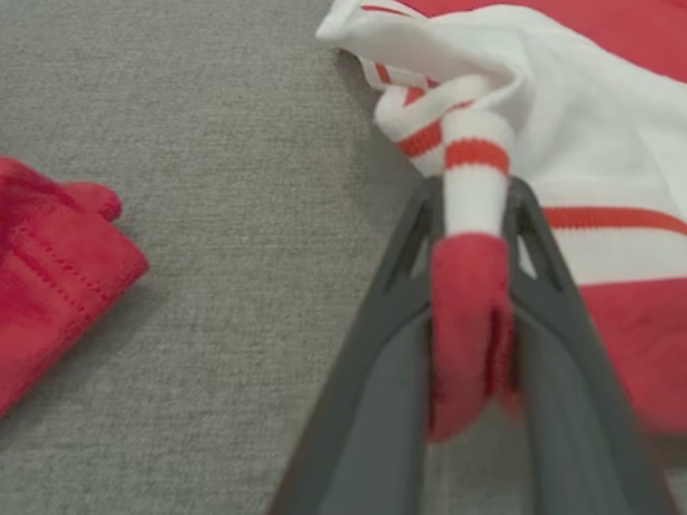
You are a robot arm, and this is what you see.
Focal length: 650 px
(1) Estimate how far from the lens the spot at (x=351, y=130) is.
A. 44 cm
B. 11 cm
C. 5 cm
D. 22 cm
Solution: D.
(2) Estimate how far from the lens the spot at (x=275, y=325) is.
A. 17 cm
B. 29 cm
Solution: A.
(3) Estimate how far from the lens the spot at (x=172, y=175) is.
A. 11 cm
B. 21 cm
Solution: B.
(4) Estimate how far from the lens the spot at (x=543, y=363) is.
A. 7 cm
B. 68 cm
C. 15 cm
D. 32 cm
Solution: A.
